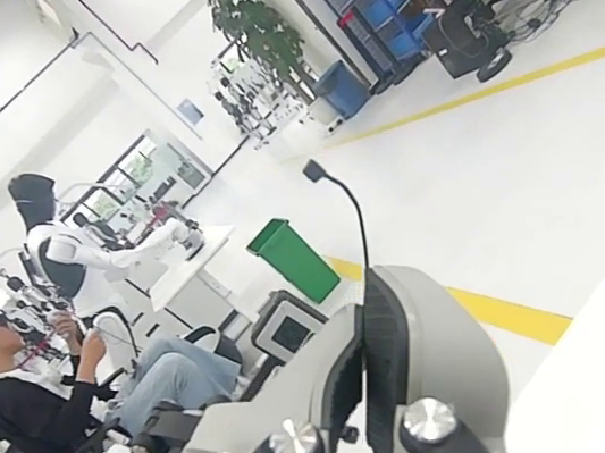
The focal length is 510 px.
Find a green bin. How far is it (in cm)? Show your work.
Position in the image: (278, 244)
Endpoints: (261, 229), (331, 289)
Size in pixels = √((331 - 261)² + (289 - 229)²) = 92 px
Real size ≈ 47.5 cm
Depth = focal length × real size / size in pixels = 510 × 47.5 / 92 = 263.3 cm
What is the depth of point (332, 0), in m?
4.235
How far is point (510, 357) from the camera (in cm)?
148.7
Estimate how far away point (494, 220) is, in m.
2.075
